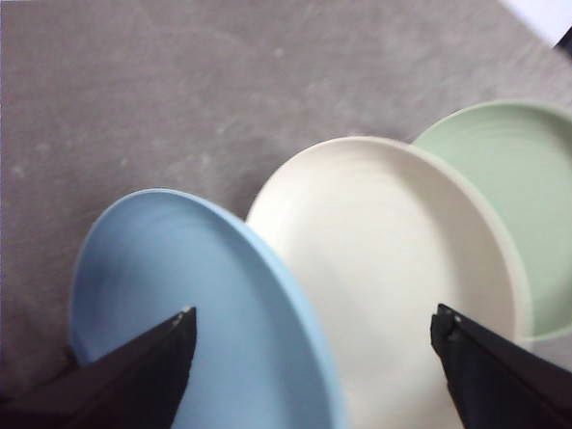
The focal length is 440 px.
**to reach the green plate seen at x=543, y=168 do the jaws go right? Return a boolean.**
true

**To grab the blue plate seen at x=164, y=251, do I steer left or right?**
For alignment with the blue plate seen at x=164, y=251, the direction of travel is left.

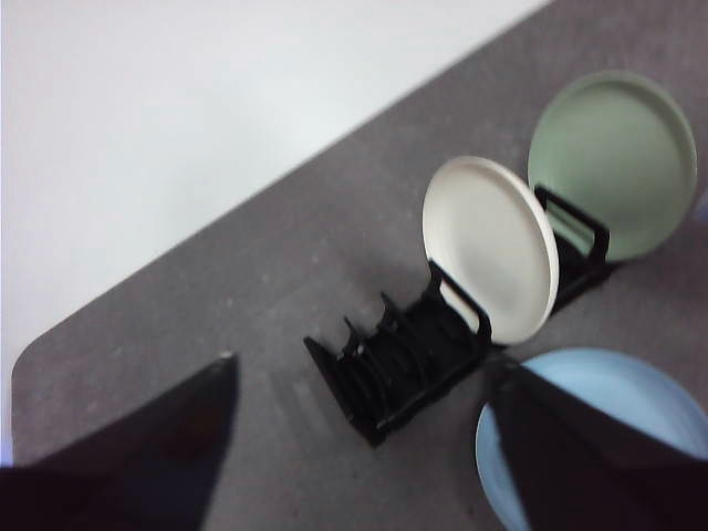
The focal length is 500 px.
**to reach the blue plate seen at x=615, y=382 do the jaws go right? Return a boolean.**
true

